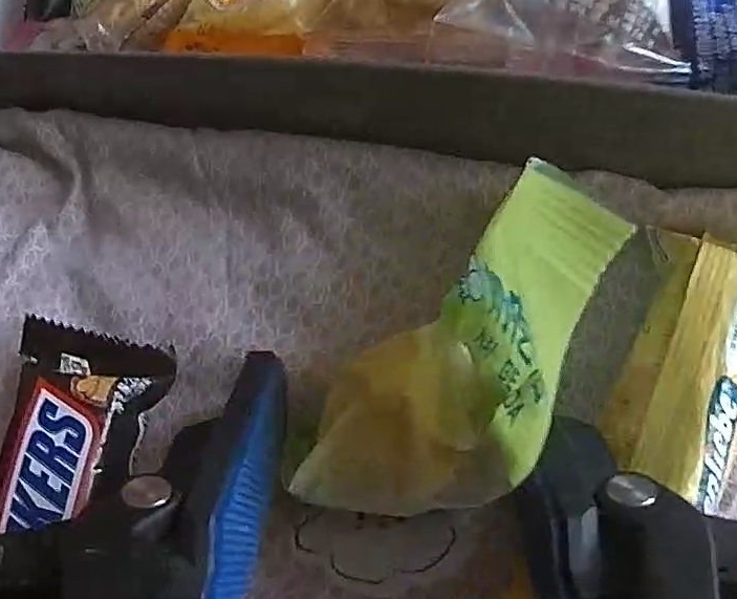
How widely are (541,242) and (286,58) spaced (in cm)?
6.7

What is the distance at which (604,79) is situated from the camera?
0.112 meters

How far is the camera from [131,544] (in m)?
0.073

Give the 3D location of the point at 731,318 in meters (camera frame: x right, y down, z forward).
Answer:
(0.065, 0.005, 0.103)

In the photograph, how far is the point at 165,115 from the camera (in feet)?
0.520

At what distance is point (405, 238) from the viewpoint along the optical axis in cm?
14.4

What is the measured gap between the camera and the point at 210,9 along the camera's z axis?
15.4cm

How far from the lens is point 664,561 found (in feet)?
0.216

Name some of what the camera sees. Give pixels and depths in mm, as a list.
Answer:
- candy bar [52,445]: 122 mm
- tray [608,141]: 125 mm

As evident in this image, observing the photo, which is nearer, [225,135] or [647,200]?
[647,200]

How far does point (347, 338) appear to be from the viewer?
0.138m

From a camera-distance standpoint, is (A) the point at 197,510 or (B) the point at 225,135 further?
(B) the point at 225,135

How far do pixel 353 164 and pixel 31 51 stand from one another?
0.097m

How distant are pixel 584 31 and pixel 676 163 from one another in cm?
3.5

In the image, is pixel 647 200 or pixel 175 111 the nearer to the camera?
pixel 647 200

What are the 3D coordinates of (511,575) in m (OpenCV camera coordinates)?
(0.025, 0.052, 0.109)

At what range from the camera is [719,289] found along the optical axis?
0.347ft
